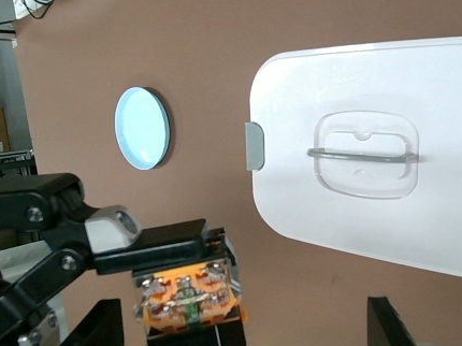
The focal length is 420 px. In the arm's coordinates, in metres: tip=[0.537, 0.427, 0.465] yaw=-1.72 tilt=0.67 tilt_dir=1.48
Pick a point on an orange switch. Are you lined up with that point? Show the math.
Orange switch: pixel (187, 298)
Spot straight below the gripper: (244, 305)
Gap right in the picture ≈ 0.005 m, after correcting for the viewing angle (in raw pixels, the point is left of the landing spot)
Gap up in the picture ≈ 0.019 m
Picture right, in the arm's axes = (cos(yaw), sin(yaw)) = (cos(-1.72), sin(-1.72)) = (-0.149, -0.989)
Picture up, in the arm's axes = (-sin(yaw), cos(yaw)) = (0.989, -0.149)
Move = gap right × picture right + gap up × picture up = 0.005 × (-0.149, -0.989) + 0.019 × (0.989, -0.149) = (0.018, -0.008) m
New position = tip + move = (0.537, 0.427) + (0.018, -0.008) = (0.555, 0.419) m
Length of the move = √(0.018² + (-0.008)²) = 0.01970 m
Lined up (within 0.02 m)? 0.01970 < 0.02, so yes
